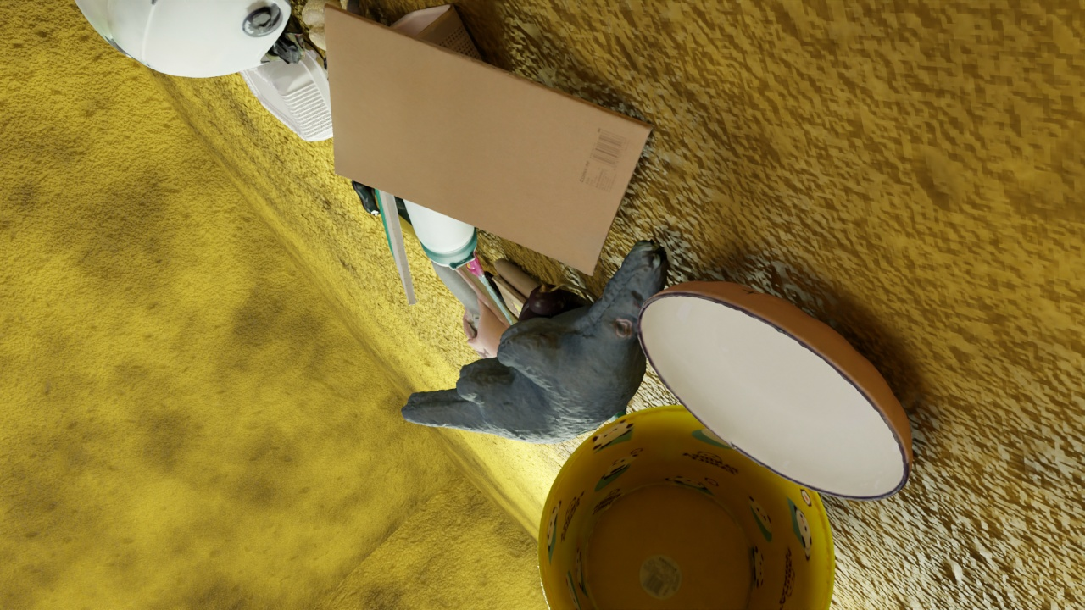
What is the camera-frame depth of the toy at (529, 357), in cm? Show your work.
Opposite edges: (407, 399), (662, 289)
Actual span across the line of sight ≈ 23.5 cm
Span in pixels = sqrt((662 - 407)^2 + (399 - 289)^2) = 278 px
Focal length ≈ 780 px
Distance from the camera = focal length * actual span / span in pixels = 780 * 23.5 / 278 = 65.9 cm
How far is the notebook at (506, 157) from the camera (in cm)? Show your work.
Opposite edges: (328, 74), (625, 192)
Actual span across the line of sight ≈ 21.5 cm
Span in pixels = sqrt((625 - 328)^2 + (192 - 74)^2) = 320 px
Distance from the camera = focal length * actual span / span in pixels = 780 * 21.5 / 320 = 52.4 cm
